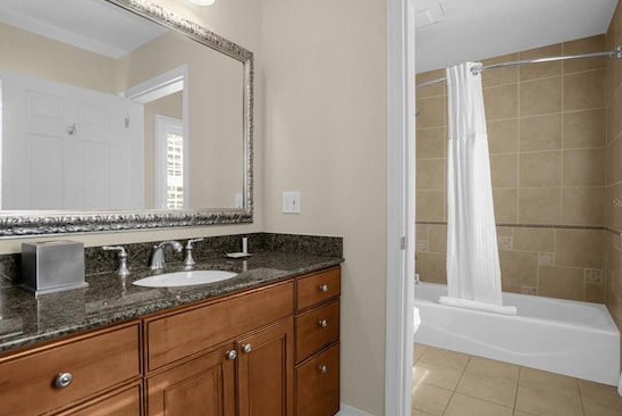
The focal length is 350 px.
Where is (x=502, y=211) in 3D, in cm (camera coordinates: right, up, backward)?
(171, -3, -325)

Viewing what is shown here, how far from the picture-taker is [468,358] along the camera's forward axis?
8.37 ft

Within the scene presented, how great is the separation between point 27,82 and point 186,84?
0.64m

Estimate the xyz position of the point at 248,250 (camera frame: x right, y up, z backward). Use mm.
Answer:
(-356, -237, -1942)

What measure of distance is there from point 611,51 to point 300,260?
266 centimetres

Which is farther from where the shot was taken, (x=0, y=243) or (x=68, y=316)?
(x=0, y=243)

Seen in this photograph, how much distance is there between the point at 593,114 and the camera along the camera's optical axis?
2.86m

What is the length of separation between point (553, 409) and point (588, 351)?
0.56 meters

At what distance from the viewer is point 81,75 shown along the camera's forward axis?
4.12 ft

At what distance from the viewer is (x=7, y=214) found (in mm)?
1056

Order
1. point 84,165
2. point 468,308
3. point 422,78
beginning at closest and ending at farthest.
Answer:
point 84,165, point 468,308, point 422,78

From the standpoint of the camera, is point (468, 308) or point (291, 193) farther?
point (468, 308)

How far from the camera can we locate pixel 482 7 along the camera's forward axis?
91.2 inches

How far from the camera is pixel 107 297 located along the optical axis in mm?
969

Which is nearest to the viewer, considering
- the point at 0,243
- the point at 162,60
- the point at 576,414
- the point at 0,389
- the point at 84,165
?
the point at 0,389

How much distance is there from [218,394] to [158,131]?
3.59ft

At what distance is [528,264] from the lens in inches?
124

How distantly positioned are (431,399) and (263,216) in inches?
55.2

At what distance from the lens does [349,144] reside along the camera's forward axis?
174 centimetres

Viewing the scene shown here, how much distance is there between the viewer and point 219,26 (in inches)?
70.1

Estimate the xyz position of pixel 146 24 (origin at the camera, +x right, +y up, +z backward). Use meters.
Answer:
(-0.70, 0.78, -1.44)

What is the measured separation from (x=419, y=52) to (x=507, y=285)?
7.22ft

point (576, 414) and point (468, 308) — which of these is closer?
point (576, 414)
